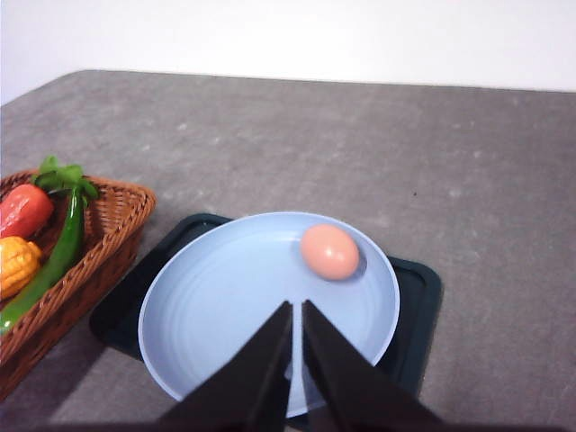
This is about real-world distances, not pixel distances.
How far is the spot at (250, 239) from the spot at (354, 101)? A rough figure will do. Say it as you would aloud.
Thirty-five centimetres
Need the farther of the spot at (250, 239) and the spot at (307, 350) from the camera.
The spot at (250, 239)
Nearer to camera: the spot at (354, 101), or the spot at (60, 347)?
The spot at (60, 347)
what depth is the spot at (115, 236) at
A rough figure will do. Say it as you would aloud.
Thirty-four centimetres
The spot at (293, 397) is how far from the spot at (78, 195)? A rough figure will do. Say it as you would aloud.
Twenty-nine centimetres
What is the depth value of the spot at (293, 397)? A rough figure will do. Say it as you would aloud.
Twenty-eight centimetres
